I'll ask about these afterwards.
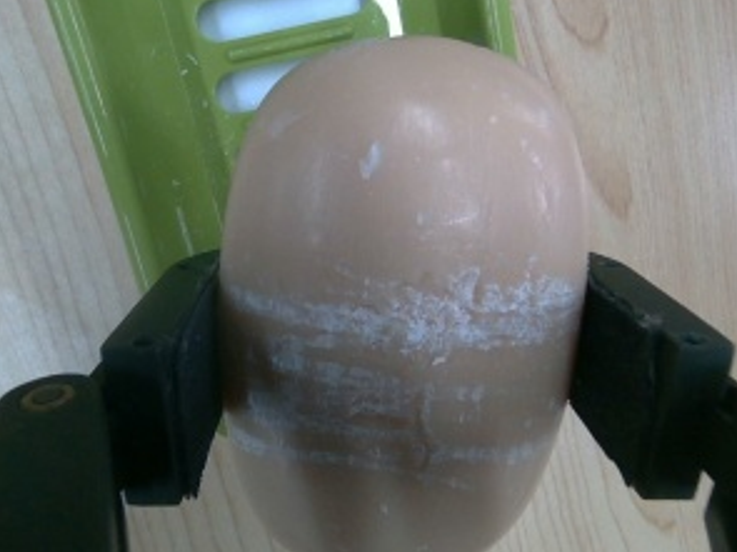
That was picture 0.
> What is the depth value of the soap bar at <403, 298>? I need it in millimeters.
61 mm from the camera.
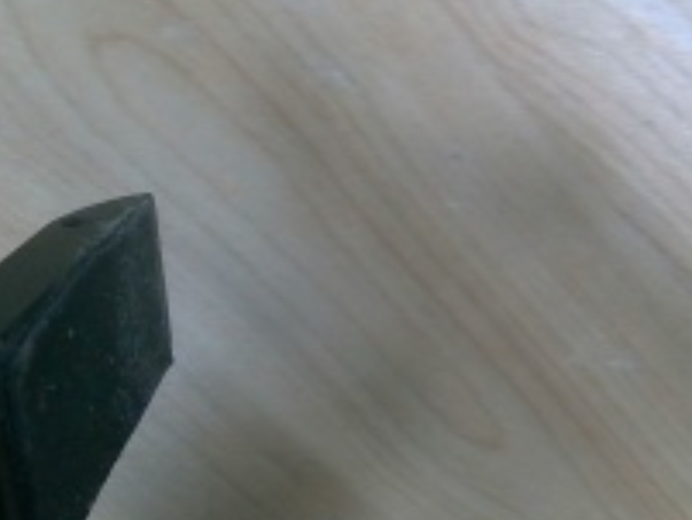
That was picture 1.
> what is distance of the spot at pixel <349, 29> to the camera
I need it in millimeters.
It's 122 mm away.
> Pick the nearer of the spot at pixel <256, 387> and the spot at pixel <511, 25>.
The spot at pixel <511, 25> is closer.
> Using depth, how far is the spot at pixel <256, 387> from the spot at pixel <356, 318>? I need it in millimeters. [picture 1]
23 mm or so.
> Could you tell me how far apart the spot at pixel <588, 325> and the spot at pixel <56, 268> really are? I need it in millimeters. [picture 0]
They're about 134 mm apart.
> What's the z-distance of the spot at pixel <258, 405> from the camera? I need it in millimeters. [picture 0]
The depth is 71 mm.
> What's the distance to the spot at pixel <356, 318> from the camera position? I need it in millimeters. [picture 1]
139 mm from the camera.
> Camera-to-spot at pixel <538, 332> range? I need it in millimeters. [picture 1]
It's about 138 mm away.
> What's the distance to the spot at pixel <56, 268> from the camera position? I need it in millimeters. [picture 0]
Its depth is about 145 mm.
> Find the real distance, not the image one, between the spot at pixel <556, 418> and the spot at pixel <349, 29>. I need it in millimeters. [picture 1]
83 mm
